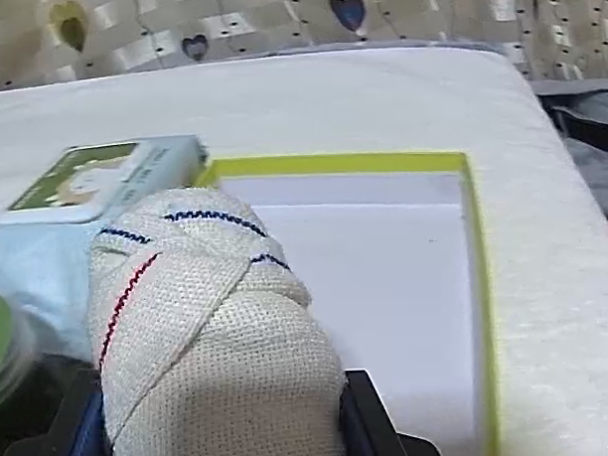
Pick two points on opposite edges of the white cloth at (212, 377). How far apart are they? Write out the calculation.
Physical span ≈ 4.3 cm
Endpoints: (103, 394), (339, 359)
Span in the image = √((339 - 103)² + (394 - 359)²) = 239 px
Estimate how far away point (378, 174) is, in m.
0.337
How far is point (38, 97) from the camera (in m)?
0.642
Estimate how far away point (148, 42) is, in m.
0.765
